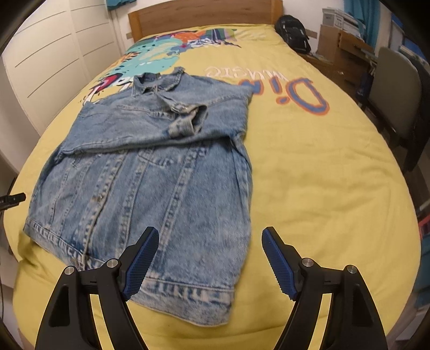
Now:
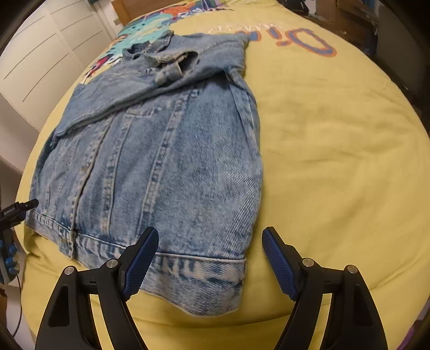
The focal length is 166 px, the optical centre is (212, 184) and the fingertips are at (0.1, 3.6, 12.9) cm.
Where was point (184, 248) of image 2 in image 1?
[192, 280]
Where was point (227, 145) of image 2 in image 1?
[227, 208]
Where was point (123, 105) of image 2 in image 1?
[135, 145]
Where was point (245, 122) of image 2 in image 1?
[242, 192]
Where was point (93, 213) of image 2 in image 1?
[108, 243]
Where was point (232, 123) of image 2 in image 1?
[231, 190]
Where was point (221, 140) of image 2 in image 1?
[222, 203]
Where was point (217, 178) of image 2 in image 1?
[217, 232]
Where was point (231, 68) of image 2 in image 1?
[235, 135]
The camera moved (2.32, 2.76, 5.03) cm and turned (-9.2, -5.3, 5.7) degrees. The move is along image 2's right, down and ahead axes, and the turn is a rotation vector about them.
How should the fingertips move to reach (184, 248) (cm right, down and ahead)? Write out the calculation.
Match in image 1: (192, 280)
Lens distortion: noticeable, but triangulation still works here
Corrected for the turn = (192, 280) rotated by (9.2, 5.3, -5.7) degrees = (216, 248)
Disparity in x = 216 − 184 = 32 px
Pixels from centre = 216 − 212 = 4 px
Depth = (focal length × move right − pixels from centre × move ahead) ÷ disparity = (166 × 2.32 − 4 × 5.03) ÷ 32 = (385.12 − 20.12) ÷ 32 = 365 ÷ 32 = 11.4 cm
Right of the camera ≈ -2.0 cm
Down from the camera ≈ 4.7 cm
Offset = (right, down, depth) − fingertips = (-2.0, 4.7, 11.4) − (0.1, 3.6, 12.9) = (-2.1, 1.1, -1.5) cm
Would closing now pinch that exact spot? maybe
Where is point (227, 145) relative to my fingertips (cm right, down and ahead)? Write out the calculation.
Match in image 1: (227, 208)
Lens distortion: small
Corrected for the turn = (227, 208) rotated by (9.2, 5.3, -5.7) degrees = (243, 179)
Disparity in y = 179 − 145 = 34 px
Pixels from centre = 179 − 184 = -5 px
Depth = (focal length × move down − pixels from centre × move ahead) ÷ disparity = (166 × 2.76 − (-5) × 5.03) ÷ 34 = (458.16 − (-25.15)) ÷ 34 = 483.31 ÷ 34 = 14.2 cm
Right of the camera = (x − centre x) × depth ÷ focal length = (227 − 212) × 14.2 ÷ 166 = 1.3 cm
Down from the camera = (y − centre y) × depth ÷ focal length = (145 − 184) × 14.2 ÷ 166 = -3.3 cm
Offset = (right, down, depth) − fingertips = (1.3, -3.3, 14.2) − (0.1, 3.6, 12.9) = (1.2, -6.9, 1.3) cm
Would closing now pinch that exact spot? no
